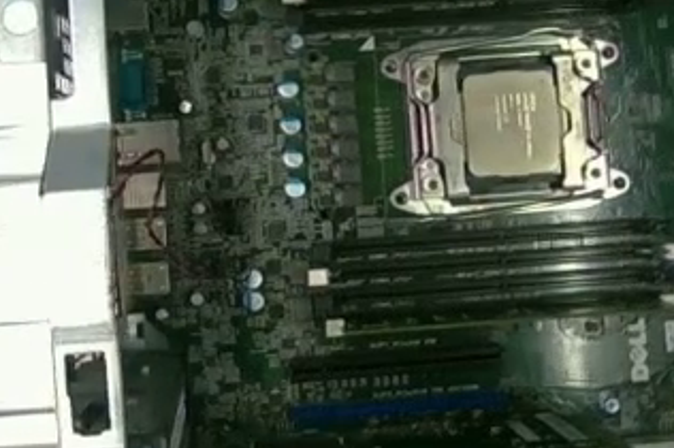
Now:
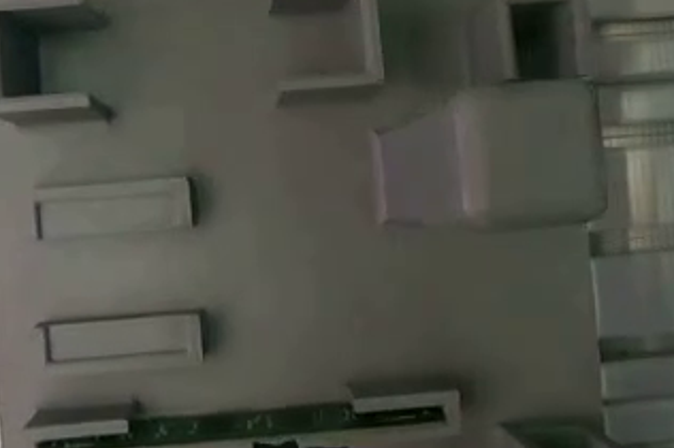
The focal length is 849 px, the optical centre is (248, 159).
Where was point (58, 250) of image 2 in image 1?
out of view
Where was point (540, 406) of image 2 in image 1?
out of view
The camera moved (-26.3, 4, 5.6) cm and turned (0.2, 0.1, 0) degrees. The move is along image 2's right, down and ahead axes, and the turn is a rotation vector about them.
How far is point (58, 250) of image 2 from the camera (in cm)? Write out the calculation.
Same point in image 1: out of view, so can't triangulate
Depth ≈ 30.2 cm
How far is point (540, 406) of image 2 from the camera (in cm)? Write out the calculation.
Same point in image 1: out of view, so can't triangulate
Depth ≈ 30.5 cm
